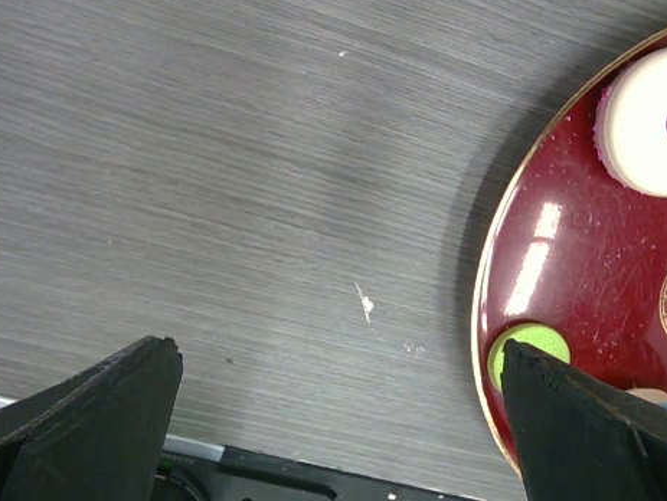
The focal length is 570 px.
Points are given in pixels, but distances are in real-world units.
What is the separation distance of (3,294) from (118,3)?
6.00 inches

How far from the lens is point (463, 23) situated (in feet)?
0.911

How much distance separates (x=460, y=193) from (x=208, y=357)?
15.8cm

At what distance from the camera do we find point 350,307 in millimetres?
301

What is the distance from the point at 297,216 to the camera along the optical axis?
0.950 feet

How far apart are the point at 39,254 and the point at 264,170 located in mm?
119

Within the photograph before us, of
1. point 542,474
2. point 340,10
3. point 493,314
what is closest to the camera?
point 542,474

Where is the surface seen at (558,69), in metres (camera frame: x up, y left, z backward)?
(0.090, -0.113, -0.284)

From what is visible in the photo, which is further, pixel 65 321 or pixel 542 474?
pixel 65 321

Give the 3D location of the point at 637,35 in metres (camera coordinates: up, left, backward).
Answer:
(0.108, -0.153, -0.284)

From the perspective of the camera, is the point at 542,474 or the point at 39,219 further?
the point at 39,219

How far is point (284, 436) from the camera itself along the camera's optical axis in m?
0.312

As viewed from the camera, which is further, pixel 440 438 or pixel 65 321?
pixel 440 438

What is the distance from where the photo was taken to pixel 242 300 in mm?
296

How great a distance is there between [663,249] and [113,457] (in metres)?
0.299

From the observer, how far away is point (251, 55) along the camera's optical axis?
10.78 inches

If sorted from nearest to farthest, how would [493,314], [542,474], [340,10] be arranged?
[542,474]
[340,10]
[493,314]

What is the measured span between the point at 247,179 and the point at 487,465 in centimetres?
21.5

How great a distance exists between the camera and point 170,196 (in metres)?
0.284

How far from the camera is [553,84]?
28.6cm

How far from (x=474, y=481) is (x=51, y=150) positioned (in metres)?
0.292

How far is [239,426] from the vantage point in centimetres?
30.9

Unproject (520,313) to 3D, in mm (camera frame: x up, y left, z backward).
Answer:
(-34, -101, -302)
